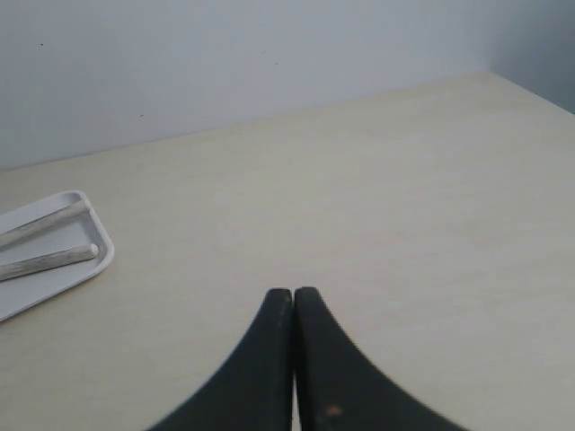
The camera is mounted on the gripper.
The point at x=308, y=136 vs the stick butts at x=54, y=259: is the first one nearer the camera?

no

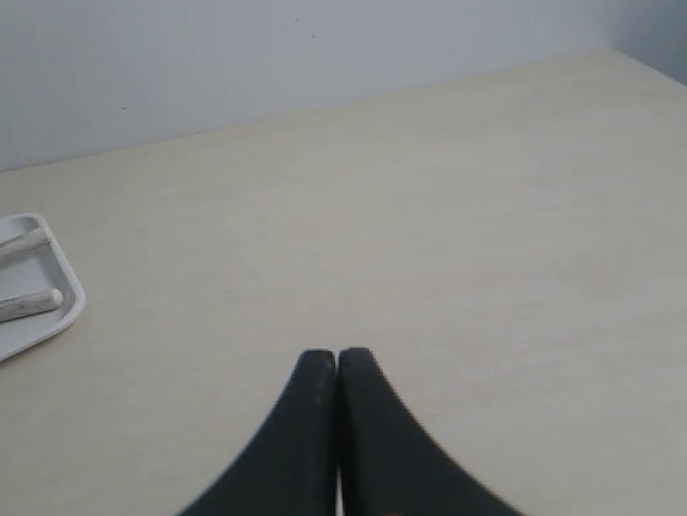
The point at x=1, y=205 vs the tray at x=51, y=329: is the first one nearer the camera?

no

